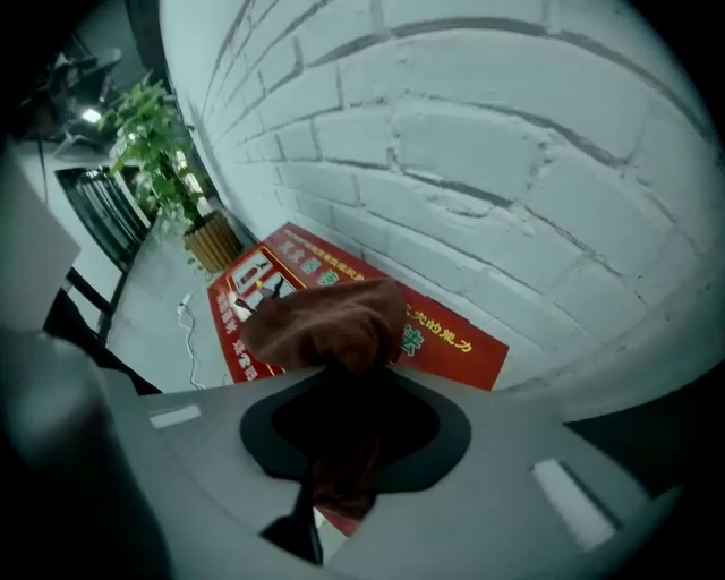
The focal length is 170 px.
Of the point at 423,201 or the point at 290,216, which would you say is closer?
the point at 423,201

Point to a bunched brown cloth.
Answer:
[330, 323]

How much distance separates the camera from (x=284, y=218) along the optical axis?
1.473 ft

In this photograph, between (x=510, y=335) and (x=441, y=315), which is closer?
(x=441, y=315)

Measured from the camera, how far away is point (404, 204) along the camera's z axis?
0.550 feet

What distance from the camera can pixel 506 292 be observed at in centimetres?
14.2

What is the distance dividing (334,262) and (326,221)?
0.481ft

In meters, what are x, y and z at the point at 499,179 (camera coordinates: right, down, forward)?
(0.098, -0.078, 0.092)

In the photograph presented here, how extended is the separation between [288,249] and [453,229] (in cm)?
20.8

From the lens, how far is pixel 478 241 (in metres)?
0.136

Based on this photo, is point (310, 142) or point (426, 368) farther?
point (310, 142)

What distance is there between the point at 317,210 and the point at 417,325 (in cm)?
27.3

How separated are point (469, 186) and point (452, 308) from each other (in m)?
0.154

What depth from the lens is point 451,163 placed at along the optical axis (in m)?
0.109

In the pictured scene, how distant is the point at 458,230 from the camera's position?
0.145 meters

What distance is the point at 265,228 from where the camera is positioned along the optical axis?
71.0 cm

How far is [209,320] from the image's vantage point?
0.869m

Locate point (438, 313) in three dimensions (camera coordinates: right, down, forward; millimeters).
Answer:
(64, 22, 138)
